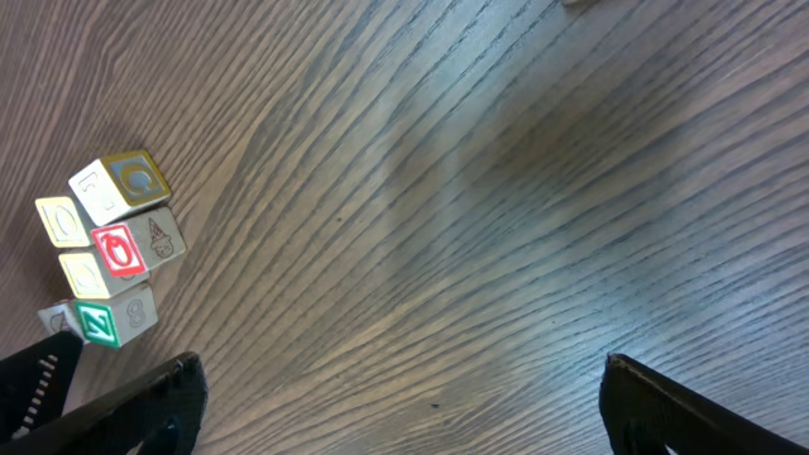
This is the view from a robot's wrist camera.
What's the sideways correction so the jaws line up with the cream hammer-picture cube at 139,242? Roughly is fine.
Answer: left: 14 centimetres
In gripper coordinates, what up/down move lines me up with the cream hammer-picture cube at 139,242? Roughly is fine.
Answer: down: 3 centimetres
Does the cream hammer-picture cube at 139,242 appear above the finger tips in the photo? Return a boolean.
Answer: true
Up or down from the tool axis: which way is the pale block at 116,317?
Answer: down
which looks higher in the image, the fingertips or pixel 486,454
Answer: the fingertips
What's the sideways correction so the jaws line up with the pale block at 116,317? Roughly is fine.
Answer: left: 18 centimetres
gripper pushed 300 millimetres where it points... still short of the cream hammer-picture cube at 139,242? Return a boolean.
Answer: false
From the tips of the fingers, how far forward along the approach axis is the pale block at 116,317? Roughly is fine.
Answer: 13 centimetres
